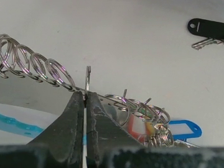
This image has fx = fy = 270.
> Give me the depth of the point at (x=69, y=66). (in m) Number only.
0.292
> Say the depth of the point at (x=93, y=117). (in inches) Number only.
4.1
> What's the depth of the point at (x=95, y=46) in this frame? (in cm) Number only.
30.0
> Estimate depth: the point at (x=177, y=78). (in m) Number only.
0.288
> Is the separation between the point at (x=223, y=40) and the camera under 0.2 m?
no
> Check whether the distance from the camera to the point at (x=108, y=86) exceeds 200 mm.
yes
